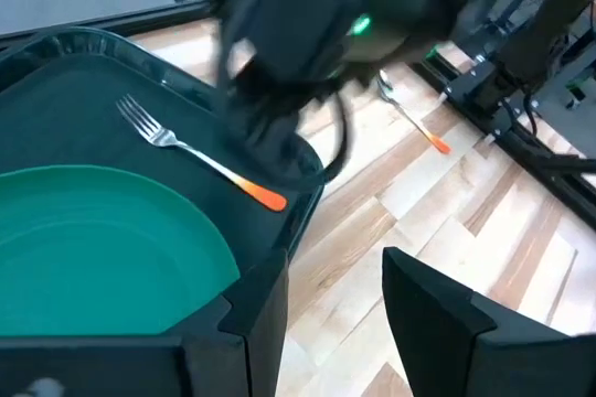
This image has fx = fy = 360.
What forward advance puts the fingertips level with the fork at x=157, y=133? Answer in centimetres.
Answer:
About 29.4 cm.
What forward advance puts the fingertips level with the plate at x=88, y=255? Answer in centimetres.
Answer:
About 16.3 cm.
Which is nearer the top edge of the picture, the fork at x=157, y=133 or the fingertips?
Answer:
The fork at x=157, y=133.
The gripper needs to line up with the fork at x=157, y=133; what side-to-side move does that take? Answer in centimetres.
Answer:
Left by 16.9 cm.
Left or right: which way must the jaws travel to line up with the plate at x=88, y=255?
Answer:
Left.
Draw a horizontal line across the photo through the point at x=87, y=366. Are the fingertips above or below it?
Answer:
Above.
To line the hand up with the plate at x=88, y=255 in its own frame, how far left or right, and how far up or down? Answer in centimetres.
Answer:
Left by 18.6 cm and down by 8.6 cm.
